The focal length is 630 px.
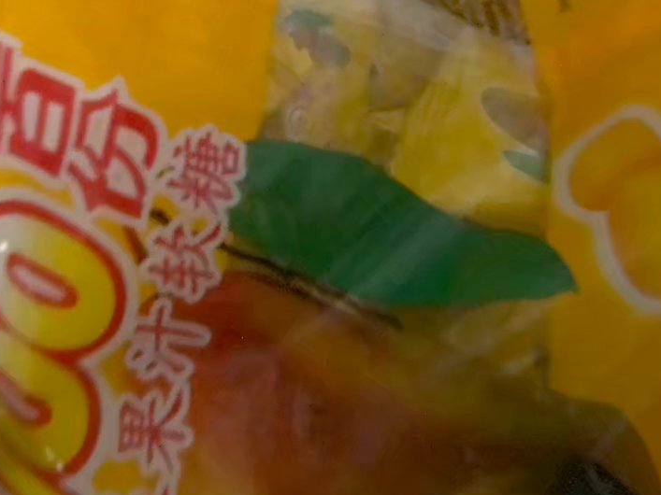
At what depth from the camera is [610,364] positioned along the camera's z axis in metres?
0.101

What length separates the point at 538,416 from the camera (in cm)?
10.3

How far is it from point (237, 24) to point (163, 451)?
6.2 cm

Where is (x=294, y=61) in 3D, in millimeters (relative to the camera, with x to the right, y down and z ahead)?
(-6, -28, 97)

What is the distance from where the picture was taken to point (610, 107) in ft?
0.338

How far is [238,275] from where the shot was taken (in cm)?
9.8

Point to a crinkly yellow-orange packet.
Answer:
[372,246]

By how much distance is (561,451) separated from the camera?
0.342ft

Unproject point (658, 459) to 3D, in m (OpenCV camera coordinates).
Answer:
(0.046, 0.027, 0.102)

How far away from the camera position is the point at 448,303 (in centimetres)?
10.1

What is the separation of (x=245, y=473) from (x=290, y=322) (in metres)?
0.021

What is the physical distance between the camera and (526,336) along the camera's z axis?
10.1 centimetres

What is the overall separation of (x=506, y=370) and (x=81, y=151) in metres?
0.070

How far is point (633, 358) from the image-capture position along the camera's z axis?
10.1cm
